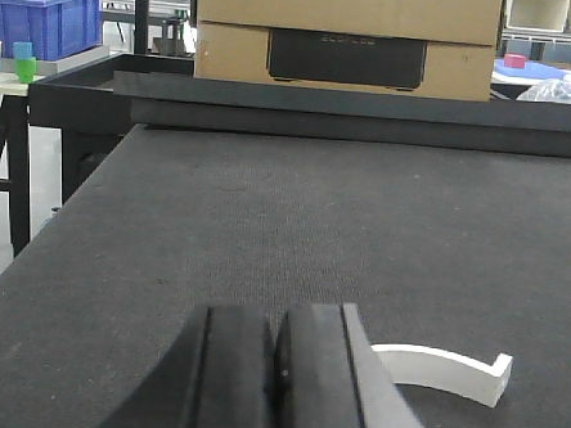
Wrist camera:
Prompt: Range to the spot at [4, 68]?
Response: around 140cm

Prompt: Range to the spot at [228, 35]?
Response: around 93cm

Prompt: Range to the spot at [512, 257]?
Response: around 61cm

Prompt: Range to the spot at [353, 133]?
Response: around 97cm

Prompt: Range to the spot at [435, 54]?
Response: around 96cm

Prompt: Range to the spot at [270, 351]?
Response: around 10cm

